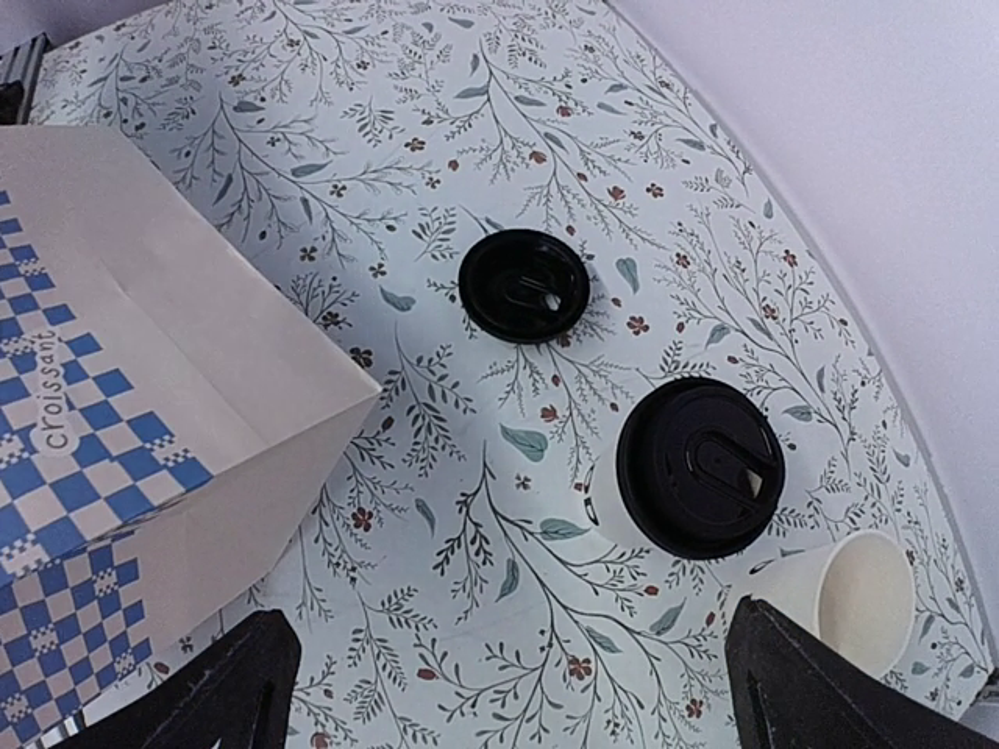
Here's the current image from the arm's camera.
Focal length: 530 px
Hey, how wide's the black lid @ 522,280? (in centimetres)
8.9 centimetres

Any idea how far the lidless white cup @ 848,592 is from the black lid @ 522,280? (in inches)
11.8 inches

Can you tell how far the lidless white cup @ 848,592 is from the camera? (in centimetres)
24.8 centimetres

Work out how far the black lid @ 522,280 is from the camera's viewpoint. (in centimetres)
37.7 centimetres

